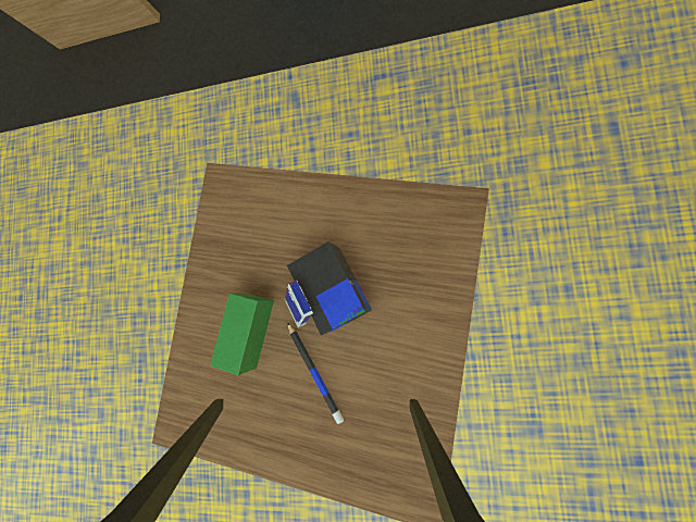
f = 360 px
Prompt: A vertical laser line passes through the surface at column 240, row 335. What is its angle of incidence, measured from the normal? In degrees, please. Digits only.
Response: 1

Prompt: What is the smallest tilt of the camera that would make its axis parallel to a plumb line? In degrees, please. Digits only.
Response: 14

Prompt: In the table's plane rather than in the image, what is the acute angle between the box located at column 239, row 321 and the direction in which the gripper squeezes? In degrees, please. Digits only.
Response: 76

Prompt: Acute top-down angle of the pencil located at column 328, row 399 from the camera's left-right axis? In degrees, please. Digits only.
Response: 59

